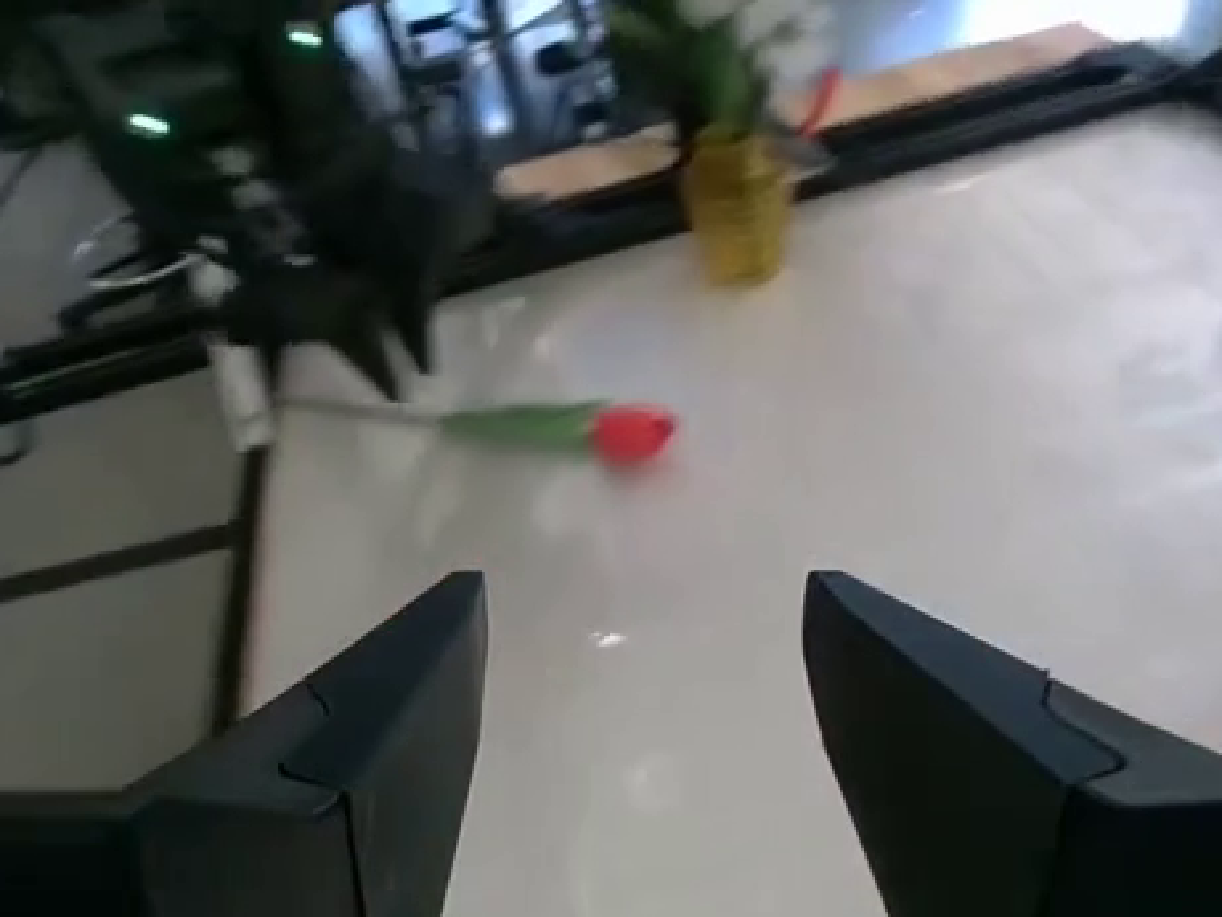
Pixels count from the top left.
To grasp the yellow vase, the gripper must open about 0.072 meters.
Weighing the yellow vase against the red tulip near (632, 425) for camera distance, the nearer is the red tulip.
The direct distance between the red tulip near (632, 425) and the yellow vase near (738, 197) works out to 0.190 meters.
